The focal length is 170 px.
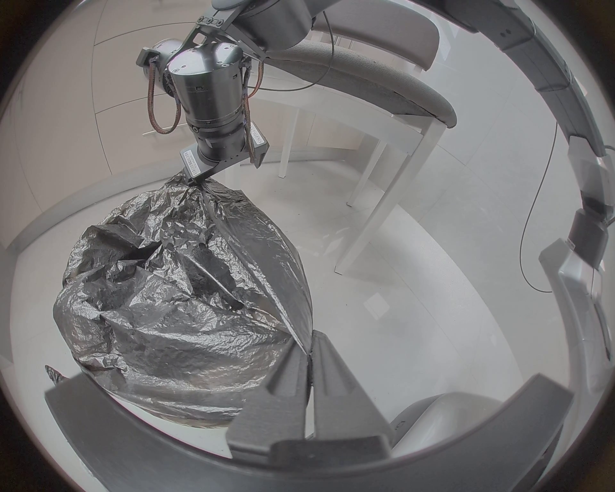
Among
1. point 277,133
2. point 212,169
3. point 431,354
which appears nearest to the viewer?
point 212,169

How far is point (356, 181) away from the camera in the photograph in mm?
913

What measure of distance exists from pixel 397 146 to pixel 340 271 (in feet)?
1.128

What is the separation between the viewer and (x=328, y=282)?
0.452 m

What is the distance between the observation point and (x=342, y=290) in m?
0.446

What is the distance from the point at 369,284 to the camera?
19.08 inches

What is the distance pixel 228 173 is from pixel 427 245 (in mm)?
889

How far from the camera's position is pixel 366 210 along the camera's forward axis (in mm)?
743

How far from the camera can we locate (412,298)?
0.493m

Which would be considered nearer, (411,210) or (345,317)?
(345,317)

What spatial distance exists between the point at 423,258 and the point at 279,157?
844mm

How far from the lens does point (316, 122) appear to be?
2.209ft

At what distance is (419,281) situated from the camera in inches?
21.72

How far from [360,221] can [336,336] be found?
0.474m

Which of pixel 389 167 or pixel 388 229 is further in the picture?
pixel 389 167

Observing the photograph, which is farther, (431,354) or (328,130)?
(328,130)

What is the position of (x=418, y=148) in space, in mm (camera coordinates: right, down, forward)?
(172, -152, 204)

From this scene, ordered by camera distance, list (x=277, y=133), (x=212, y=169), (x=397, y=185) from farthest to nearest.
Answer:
(x=277, y=133)
(x=397, y=185)
(x=212, y=169)

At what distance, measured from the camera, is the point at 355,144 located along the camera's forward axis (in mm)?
931

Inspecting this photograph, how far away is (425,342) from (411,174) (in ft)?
1.602

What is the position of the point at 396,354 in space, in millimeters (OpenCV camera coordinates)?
(237, 289, 362)

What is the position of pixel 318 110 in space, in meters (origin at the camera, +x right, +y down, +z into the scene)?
(0.017, -0.207, 0.209)

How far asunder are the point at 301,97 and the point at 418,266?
0.687m
